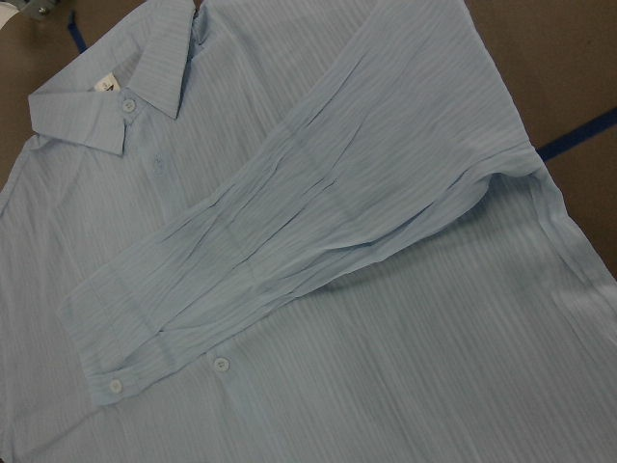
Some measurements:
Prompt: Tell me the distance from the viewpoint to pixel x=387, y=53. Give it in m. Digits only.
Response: 0.339

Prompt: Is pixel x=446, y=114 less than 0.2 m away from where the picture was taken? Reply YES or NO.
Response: NO

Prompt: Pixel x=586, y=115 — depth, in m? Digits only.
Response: 0.294

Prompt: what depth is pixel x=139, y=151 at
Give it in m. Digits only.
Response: 0.418

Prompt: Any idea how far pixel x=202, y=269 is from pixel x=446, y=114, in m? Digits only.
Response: 0.233

